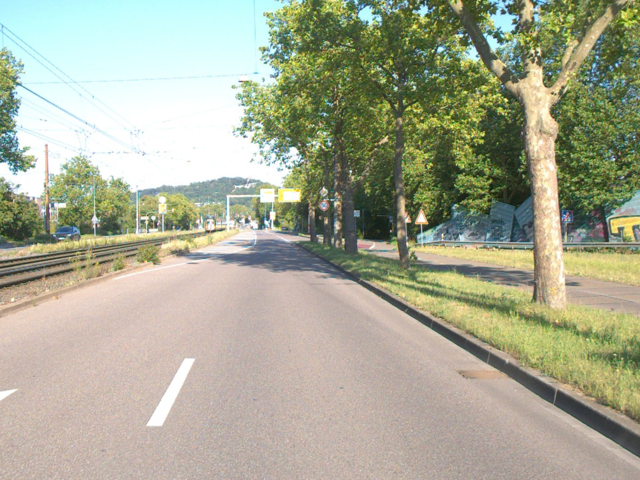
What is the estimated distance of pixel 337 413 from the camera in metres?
6.32

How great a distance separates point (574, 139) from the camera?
165ft

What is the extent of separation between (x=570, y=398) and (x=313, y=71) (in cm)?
2649

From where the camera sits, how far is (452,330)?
426 inches

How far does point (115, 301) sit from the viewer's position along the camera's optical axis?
1491cm

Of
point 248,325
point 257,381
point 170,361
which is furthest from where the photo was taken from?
point 248,325

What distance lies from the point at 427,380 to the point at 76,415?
3.50 meters

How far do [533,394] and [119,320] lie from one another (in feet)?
23.5

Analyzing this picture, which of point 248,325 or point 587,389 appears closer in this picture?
point 587,389

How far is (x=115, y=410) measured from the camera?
6.20 meters

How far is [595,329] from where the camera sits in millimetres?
9709

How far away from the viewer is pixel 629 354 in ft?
24.6

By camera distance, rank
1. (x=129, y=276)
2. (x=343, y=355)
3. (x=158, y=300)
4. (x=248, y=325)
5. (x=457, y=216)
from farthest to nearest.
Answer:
1. (x=457, y=216)
2. (x=129, y=276)
3. (x=158, y=300)
4. (x=248, y=325)
5. (x=343, y=355)

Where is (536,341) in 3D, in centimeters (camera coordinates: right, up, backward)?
(249, -111, -871)

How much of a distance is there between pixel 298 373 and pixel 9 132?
6132 centimetres

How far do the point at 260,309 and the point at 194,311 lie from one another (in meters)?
1.31

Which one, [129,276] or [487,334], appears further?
[129,276]

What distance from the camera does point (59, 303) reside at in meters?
14.2

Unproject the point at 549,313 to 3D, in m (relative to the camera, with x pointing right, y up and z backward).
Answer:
(3.43, -1.05, -11.33)

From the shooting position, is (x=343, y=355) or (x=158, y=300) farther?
(x=158, y=300)

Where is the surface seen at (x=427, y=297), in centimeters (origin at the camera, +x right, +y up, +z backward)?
(202, -104, -1420)

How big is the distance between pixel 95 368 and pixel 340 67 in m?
21.7

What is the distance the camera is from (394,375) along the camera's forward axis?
805cm
